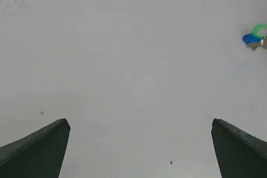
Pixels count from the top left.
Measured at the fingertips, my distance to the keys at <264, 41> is 0.363 metres.
